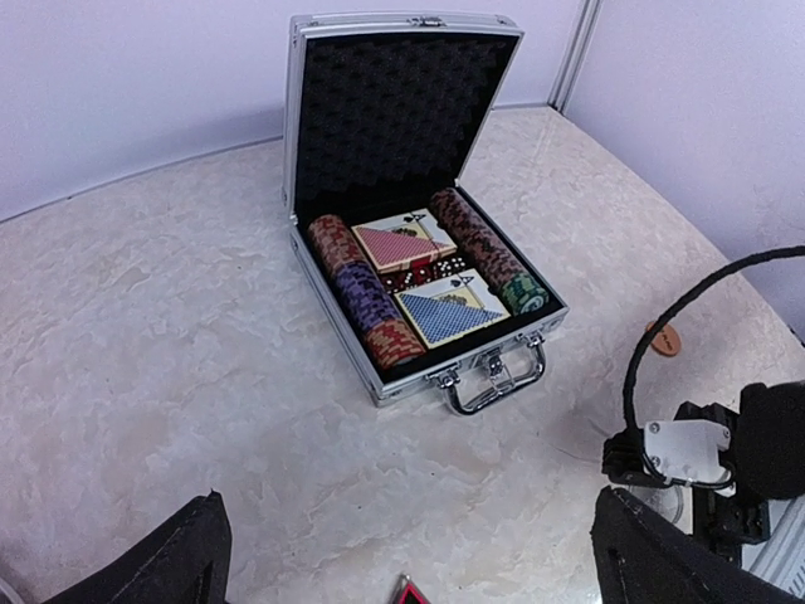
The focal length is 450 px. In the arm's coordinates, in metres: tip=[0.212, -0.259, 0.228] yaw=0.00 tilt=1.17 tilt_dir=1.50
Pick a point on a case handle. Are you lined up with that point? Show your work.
Case handle: pixel (505, 384)
Spot straight below the gripper: (356, 586)
Gap right in the image ≈ 0.120 m
Gap up in the image ≈ 0.164 m
Image right, in the arm's axes = (cos(yaw), sin(yaw)) = (cos(0.00), sin(0.00)) = (1.000, 0.000)
Image up, in the arm's axes = (-sin(yaw), cos(yaw)) = (0.000, 1.000)
Move = gap right · image right + gap up · image up = 0.120 · (1.000, 0.000) + 0.164 · (0.000, 1.000) = (0.120, 0.164) m
New position = tip + move = (0.212, -0.259) + (0.120, 0.164) = (0.332, -0.095) m
Length of the move = √(0.120² + 0.164²) = 0.203 m
Lined up (within 0.02 m)? 0.203 ≥ 0.02, so no
